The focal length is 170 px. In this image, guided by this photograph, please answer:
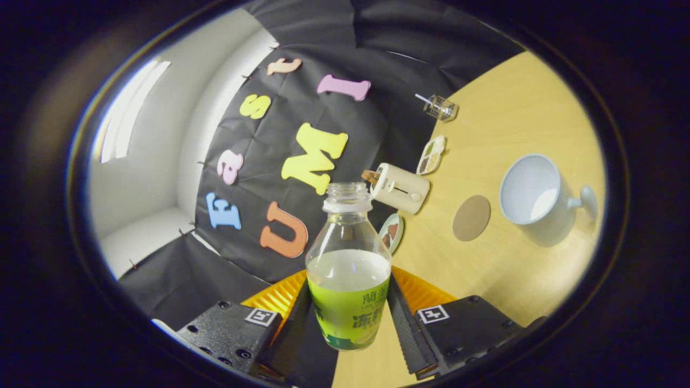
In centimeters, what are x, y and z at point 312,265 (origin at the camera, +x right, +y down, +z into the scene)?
(-2.5, 5.2, 10.5)

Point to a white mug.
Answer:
[533, 191]

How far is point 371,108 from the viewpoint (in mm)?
729

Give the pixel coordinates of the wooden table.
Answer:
(517, 108)

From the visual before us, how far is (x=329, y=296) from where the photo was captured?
0.094 m

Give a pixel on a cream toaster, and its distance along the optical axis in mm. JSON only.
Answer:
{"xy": [399, 187], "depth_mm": 477}

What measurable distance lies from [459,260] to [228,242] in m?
1.229

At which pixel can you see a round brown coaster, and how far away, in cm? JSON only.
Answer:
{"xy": [471, 217], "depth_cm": 28.9}

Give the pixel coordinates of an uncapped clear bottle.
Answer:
(348,267)

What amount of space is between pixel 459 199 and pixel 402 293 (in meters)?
0.360

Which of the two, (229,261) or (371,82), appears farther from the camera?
(229,261)

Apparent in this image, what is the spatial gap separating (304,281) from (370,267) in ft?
0.173

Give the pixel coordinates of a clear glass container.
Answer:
(441, 107)

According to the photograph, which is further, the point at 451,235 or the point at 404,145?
the point at 404,145

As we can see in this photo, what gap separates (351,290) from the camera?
0.091m

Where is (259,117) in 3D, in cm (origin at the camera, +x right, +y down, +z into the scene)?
(-53.4, -54.0, 82.0)

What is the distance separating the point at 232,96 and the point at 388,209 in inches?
54.40

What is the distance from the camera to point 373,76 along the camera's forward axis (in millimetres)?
701

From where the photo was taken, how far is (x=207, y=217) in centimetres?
93.3

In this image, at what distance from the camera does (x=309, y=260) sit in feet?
0.361

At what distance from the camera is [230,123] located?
0.836 m

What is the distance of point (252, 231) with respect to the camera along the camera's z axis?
0.884m
